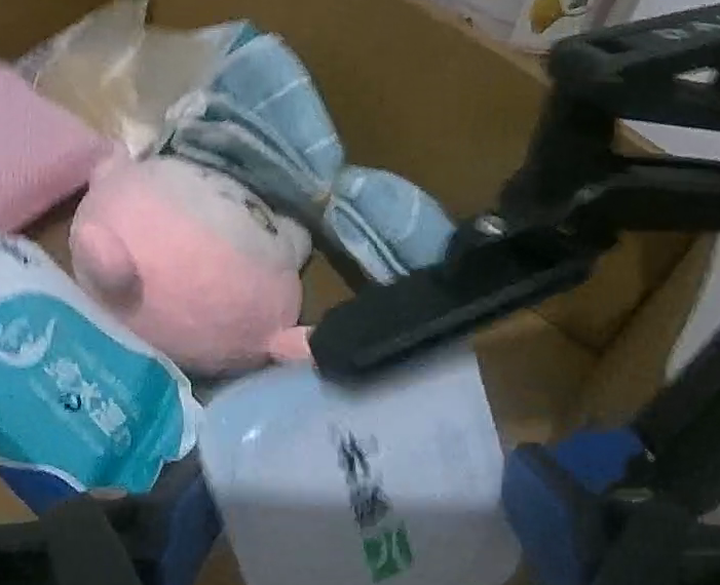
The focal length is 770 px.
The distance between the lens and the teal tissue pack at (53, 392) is 10 in.
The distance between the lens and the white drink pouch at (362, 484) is 6 in.
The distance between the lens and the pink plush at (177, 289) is 11 in.
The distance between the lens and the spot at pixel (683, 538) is 3 in.
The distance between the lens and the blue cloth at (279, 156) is 13 in.
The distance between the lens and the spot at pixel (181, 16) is 17 in.
